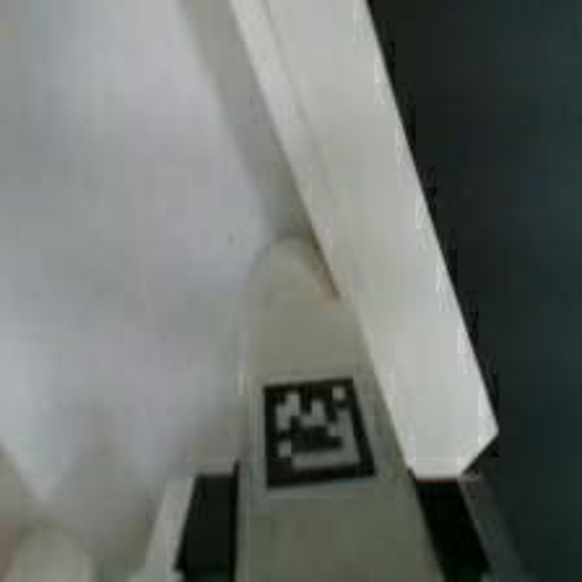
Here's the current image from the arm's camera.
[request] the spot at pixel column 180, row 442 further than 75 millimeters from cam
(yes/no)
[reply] yes
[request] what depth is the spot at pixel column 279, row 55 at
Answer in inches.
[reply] 4.0
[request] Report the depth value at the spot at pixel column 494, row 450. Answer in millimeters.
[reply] 166
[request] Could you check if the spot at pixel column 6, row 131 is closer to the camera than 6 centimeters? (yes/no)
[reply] no
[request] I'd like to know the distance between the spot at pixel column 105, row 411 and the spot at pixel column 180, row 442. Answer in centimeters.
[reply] 2.8
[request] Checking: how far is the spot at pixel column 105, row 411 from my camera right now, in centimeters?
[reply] 15.2
